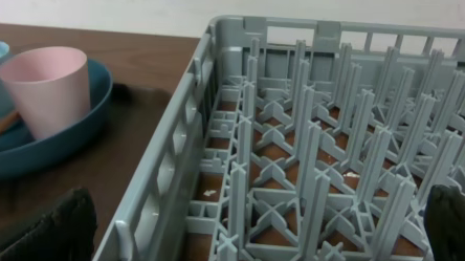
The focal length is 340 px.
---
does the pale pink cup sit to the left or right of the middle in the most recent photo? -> left
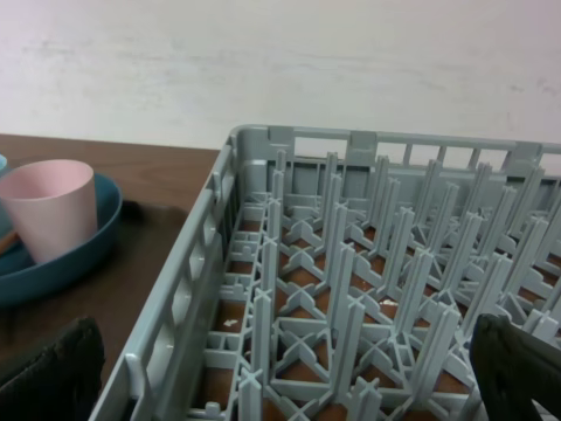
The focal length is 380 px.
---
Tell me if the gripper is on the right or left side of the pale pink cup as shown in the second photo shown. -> right
